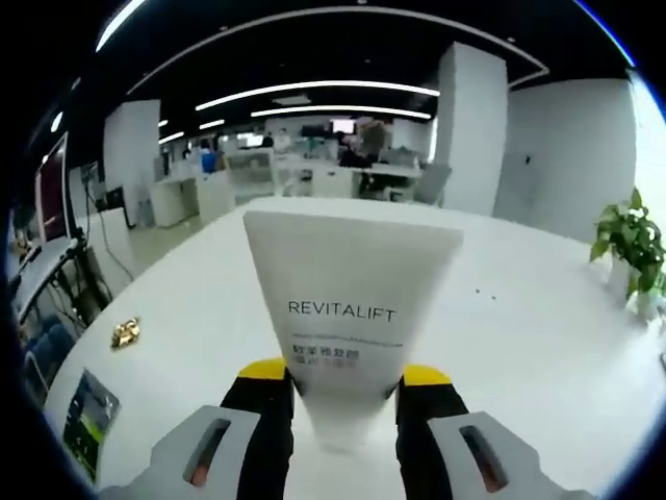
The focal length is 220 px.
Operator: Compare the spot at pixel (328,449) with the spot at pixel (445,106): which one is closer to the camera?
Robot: The spot at pixel (328,449).
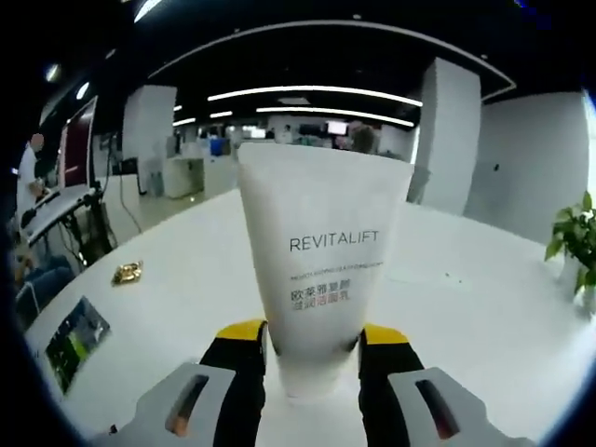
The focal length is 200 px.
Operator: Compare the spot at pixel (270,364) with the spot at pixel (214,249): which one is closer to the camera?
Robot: The spot at pixel (270,364).
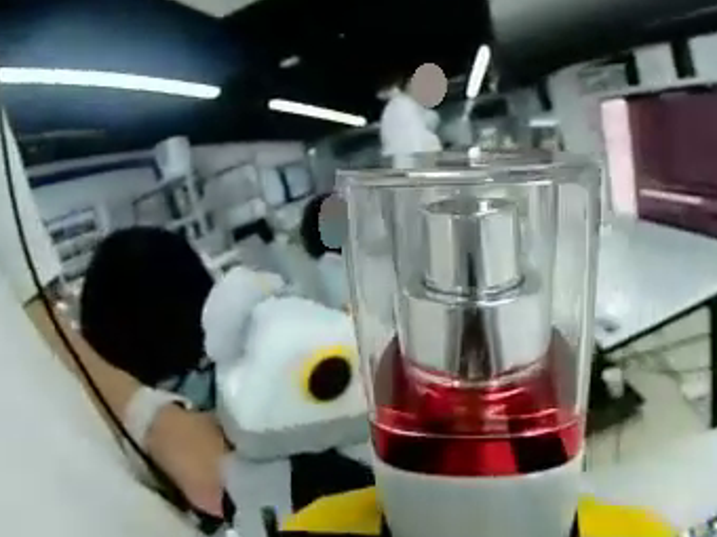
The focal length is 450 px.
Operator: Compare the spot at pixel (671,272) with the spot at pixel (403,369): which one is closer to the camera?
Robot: The spot at pixel (403,369).
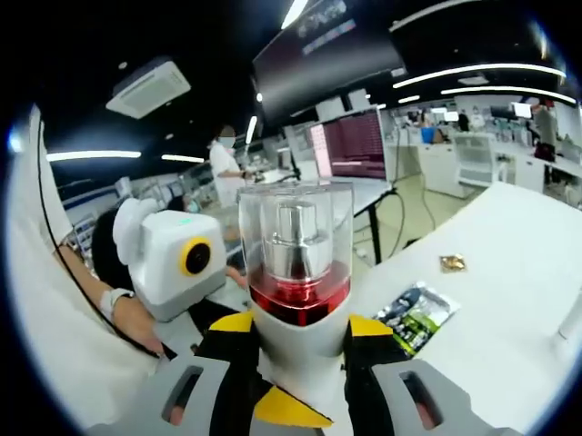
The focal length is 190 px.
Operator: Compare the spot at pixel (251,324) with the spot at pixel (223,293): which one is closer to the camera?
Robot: The spot at pixel (251,324).
